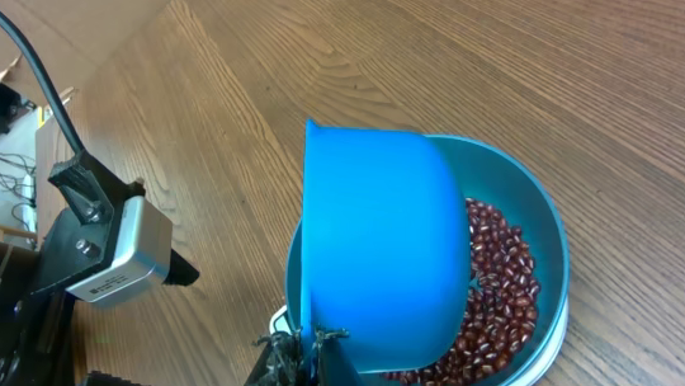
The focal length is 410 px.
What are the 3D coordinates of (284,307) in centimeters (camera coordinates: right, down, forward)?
(-5.2, 10.3, 36.3)

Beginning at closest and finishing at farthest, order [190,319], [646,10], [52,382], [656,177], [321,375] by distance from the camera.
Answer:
[321,375]
[52,382]
[656,177]
[646,10]
[190,319]

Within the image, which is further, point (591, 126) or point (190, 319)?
point (190, 319)

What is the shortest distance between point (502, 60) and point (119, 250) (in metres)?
0.373

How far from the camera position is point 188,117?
1.979 feet

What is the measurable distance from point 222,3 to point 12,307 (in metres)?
0.659

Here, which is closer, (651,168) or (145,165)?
(651,168)

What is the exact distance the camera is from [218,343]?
15.64 inches

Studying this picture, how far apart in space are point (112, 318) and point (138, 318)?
48 mm

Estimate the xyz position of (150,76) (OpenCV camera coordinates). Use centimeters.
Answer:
(-34.4, -20.8, 71.7)

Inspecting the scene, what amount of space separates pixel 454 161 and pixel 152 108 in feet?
1.832

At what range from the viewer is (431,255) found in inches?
4.30

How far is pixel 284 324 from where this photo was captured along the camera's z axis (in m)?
0.356

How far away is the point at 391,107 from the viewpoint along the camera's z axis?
0.439 metres

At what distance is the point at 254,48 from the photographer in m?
0.606

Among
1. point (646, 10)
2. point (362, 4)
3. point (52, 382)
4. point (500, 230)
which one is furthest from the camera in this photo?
point (362, 4)

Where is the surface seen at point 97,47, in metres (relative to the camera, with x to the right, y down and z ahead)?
(-0.512, -0.303, 0.826)

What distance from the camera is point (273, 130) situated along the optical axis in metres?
0.504

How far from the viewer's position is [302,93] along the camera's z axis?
511 millimetres

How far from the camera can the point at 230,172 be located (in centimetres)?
50.5

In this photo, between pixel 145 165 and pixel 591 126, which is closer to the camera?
pixel 591 126

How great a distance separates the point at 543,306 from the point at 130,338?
0.432 metres

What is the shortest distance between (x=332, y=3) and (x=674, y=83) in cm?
39.8
